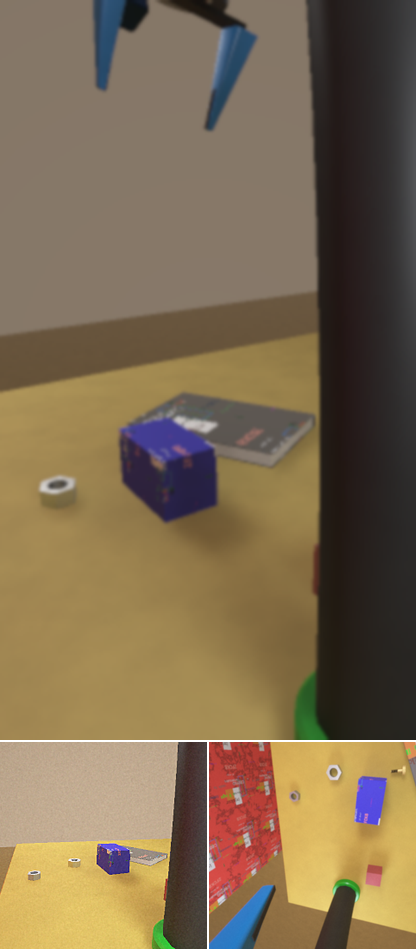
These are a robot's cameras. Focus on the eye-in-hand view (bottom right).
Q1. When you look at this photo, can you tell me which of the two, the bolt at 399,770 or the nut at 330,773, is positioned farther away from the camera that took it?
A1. The nut

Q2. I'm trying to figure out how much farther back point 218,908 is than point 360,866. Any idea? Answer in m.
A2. ~2.076 meters

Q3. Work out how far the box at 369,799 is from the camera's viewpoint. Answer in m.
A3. ~0.362 meters

